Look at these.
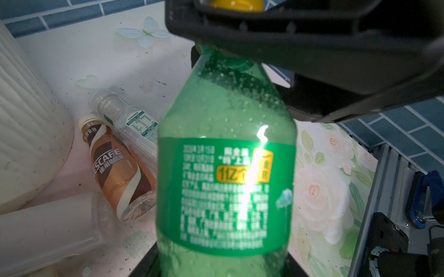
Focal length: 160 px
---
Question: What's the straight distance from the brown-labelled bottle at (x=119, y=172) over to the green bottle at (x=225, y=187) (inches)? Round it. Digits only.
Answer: 7

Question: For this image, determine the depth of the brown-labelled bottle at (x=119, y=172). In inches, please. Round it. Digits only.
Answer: 7

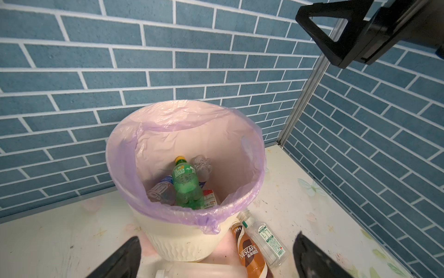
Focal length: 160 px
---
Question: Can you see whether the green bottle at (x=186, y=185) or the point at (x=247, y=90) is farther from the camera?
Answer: point at (x=247, y=90)

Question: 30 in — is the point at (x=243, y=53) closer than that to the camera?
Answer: yes

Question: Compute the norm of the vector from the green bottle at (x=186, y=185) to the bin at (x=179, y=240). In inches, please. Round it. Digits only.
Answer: 5

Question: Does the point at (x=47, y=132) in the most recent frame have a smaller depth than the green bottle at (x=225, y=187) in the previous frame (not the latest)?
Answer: no

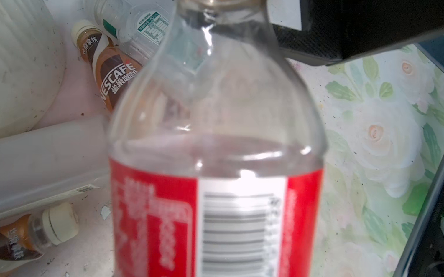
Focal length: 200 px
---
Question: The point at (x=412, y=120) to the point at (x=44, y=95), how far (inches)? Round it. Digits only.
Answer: 20

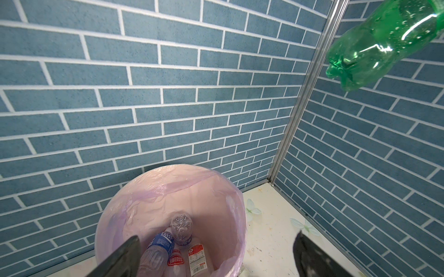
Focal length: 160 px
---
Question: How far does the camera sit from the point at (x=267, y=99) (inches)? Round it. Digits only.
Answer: 23

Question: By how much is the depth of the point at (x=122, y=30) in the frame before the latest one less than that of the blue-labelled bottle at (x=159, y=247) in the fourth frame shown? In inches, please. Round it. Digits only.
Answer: 8

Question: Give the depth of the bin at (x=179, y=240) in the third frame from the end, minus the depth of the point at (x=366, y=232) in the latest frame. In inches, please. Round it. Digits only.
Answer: -13

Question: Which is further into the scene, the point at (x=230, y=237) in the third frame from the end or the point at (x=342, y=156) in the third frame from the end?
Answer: point at (x=342, y=156) in the third frame from the end

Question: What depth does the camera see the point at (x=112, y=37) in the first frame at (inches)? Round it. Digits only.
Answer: 14

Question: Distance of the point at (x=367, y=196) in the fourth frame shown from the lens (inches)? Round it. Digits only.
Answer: 21

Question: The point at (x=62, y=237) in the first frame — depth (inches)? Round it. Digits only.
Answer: 6

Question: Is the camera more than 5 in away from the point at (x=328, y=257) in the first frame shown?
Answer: yes

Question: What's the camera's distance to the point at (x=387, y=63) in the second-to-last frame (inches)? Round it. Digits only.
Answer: 15

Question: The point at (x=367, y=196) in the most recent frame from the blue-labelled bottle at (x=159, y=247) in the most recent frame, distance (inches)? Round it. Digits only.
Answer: 27

